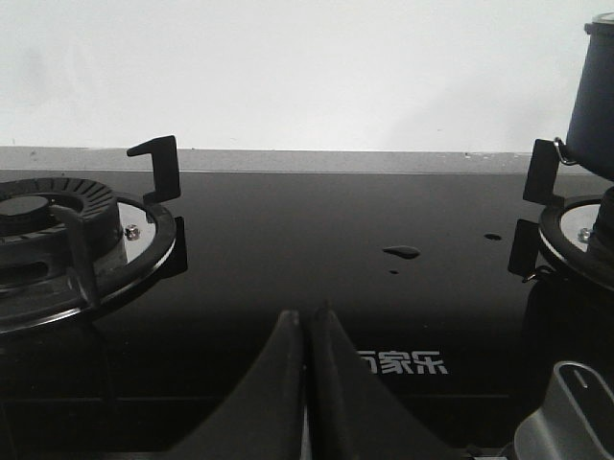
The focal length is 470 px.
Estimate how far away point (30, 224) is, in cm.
28.9
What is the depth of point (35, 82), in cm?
52.3
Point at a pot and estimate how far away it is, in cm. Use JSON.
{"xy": [596, 90], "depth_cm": 28.9}
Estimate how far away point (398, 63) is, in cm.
53.0
